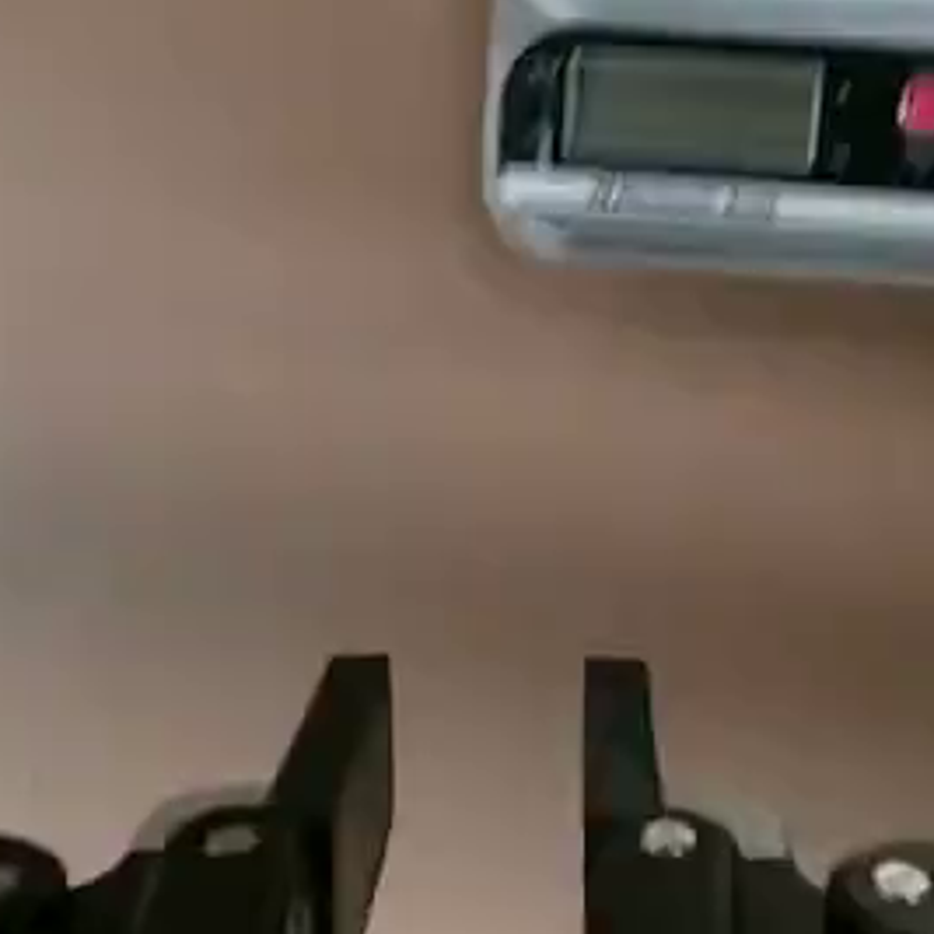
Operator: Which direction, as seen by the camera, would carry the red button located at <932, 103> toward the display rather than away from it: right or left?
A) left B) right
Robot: A)
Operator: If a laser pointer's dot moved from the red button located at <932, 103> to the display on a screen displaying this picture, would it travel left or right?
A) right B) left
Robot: B)
